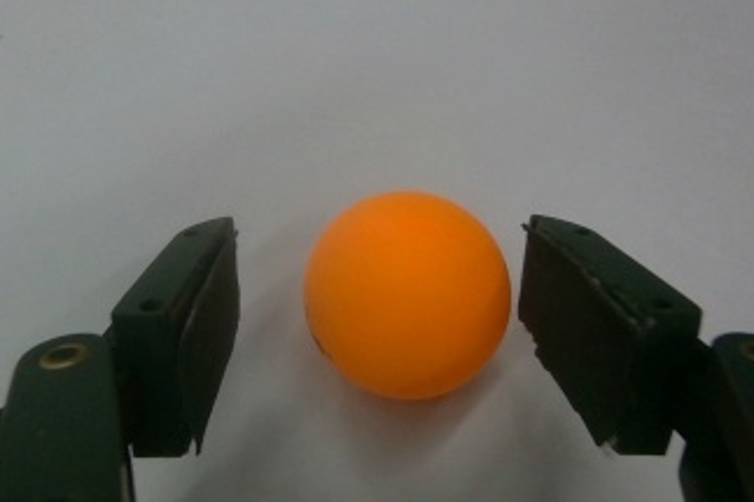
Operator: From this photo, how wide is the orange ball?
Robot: 36 millimetres
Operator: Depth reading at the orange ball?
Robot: 85 millimetres
